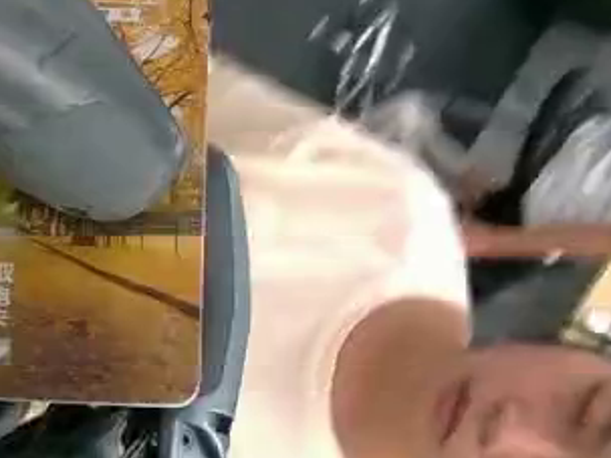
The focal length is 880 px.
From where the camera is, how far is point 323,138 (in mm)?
819

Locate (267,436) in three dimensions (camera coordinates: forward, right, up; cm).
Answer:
(73.2, -3.3, -17.6)

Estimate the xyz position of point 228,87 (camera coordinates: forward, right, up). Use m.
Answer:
(0.886, -0.079, 0.140)

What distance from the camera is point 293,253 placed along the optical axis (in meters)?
0.768

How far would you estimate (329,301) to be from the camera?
0.748 metres

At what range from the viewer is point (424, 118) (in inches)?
91.99

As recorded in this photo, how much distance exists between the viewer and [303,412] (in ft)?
2.395

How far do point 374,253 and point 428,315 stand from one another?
0.071m

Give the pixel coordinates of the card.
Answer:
(11, 178)

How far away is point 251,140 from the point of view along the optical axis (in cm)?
82.8

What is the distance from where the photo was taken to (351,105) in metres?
2.428

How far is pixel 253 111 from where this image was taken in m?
0.855
